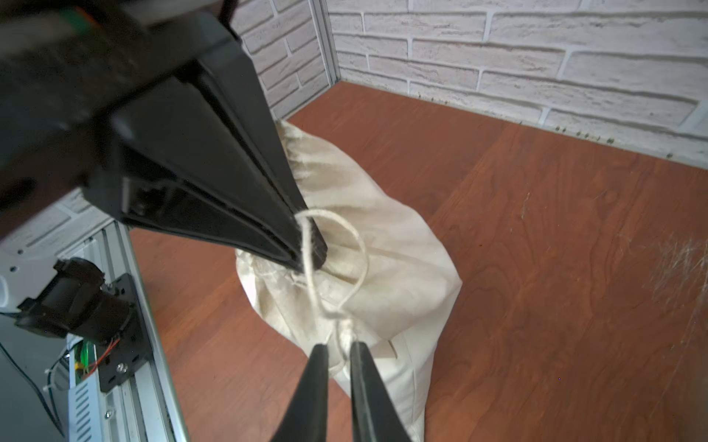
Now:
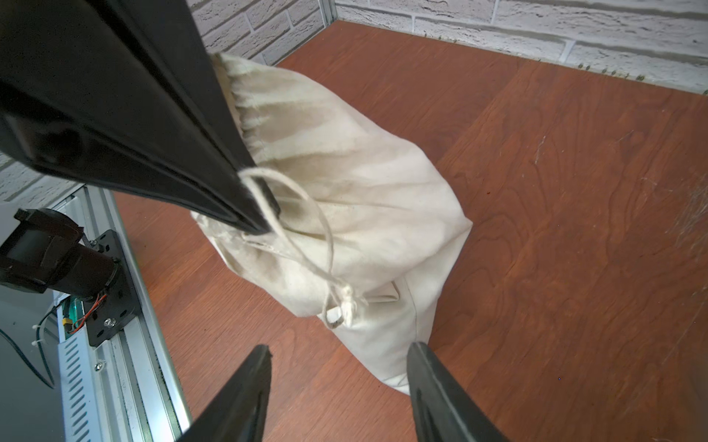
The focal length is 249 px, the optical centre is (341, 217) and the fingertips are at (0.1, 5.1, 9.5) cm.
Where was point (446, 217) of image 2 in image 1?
[446, 275]
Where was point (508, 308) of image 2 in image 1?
[503, 359]
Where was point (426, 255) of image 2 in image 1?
[433, 307]
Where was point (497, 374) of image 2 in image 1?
[496, 426]
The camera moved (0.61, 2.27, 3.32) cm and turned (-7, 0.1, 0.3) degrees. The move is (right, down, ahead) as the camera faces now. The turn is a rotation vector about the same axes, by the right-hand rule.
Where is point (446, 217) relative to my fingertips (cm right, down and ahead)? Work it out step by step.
In image 1: (446, 275)
Lens distortion: small, but non-square pixels can throw off triangulation
Estimated depth ~ 14.8 cm
Right of the camera = (x - centre x) * depth / focal length = (446 - 341) * 14.8 / 249 = 6.2 cm
Down from the camera = (y - centre y) * depth / focal length = (217 - 217) * 14.8 / 249 = 0.0 cm
Offset = (right, down, depth) - fingertips = (6.2, 0.0, 14.8) - (0.1, 5.1, 9.5) = (6.1, -5.1, 5.3) cm
Between the fingers? no
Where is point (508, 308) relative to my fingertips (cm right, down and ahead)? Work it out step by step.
In image 1: (503, 359)
Lens distortion: small
Without the rotation = (503, 359) rotated by (7, -0.1, -0.3) degrees = (494, 320)
Disparity in x = 494 - 508 = -14 px
Pixels from centre = 494 - 341 = 153 px
Depth = (focal length * move right - pixels from centre * move ahead) / disparity = (249 * 0.61 - 153 * 3.32) / (-14) = (151.89 - 507.96) / (-14) = -356.07 / (-14) = 25.4 cm
Right of the camera ~ 17.1 cm
Down from the camera ~ 8.8 cm
Offset = (right, down, depth) - fingertips = (17.1, 8.8, 25.4) - (0.1, 5.1, 9.5) = (17.0, 3.7, 15.9) cm
Between the fingers? no
